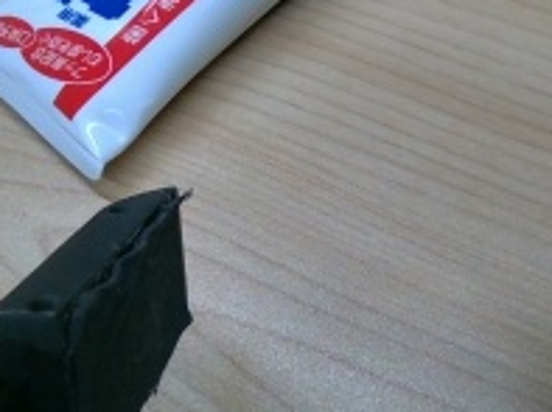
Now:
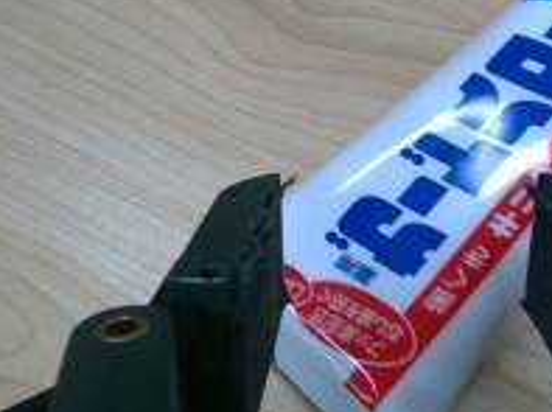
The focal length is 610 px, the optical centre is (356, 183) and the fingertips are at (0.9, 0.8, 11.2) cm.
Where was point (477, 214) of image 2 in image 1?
out of view
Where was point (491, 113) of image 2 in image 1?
out of view
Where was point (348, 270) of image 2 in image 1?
[67, 18]
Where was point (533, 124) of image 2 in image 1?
out of view
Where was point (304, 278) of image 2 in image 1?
[31, 27]
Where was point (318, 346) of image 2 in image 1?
[34, 76]
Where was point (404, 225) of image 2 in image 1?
out of view
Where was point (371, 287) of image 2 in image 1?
[83, 29]
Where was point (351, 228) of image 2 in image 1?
out of view
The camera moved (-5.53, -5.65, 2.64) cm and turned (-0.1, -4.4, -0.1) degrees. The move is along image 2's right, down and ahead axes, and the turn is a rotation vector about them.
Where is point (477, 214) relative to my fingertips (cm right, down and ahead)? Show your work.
Match in image 1: out of view, so can't triangulate
Estimated depth ≈ 12.0 cm
Right of the camera = (x - centre x) × depth / focal length = (477 - 356) × 12.0 / 610 = 2.4 cm
Down from the camera = (y - centre y) × depth / focal length = (214 - 183) × 12.0 / 610 = 0.6 cm
Offset = (right, down, depth) - fingertips = (2.4, 0.6, 12.0) - (0.9, 0.8, 11.2) = (1.5, -0.2, 0.8) cm
Between the fingers? maybe
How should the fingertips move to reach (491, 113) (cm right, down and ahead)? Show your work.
Match in image 1: out of view, so can't triangulate
Estimated depth ≈ 12.7 cm
Right of the camera = (x - centre x) × depth / focal length = (491 - 356) × 12.7 / 610 = 2.8 cm
Down from the camera = (y - centre y) × depth / focal length = (113 - 183) × 12.7 / 610 = -1.5 cm
Offset = (right, down, depth) - fingertips = (2.8, -1.5, 12.7) - (0.9, 0.8, 11.2) = (1.9, -2.3, 1.5) cm
Between the fingers? no
